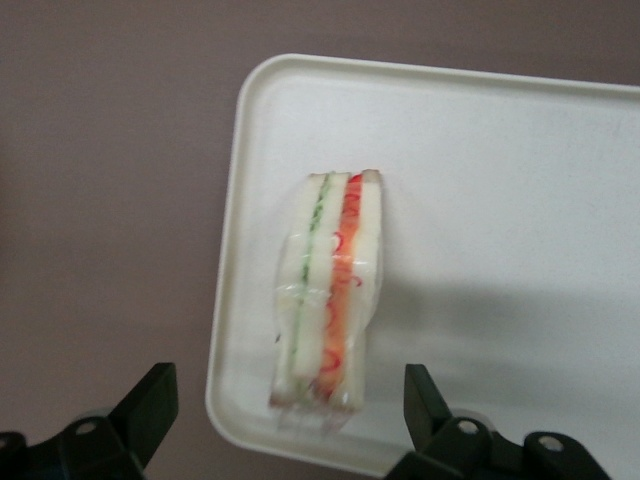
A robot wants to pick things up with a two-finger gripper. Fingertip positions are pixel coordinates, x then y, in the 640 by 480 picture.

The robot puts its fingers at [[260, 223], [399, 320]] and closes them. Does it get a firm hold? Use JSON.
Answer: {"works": true}

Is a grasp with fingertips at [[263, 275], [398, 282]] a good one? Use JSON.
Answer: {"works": true}

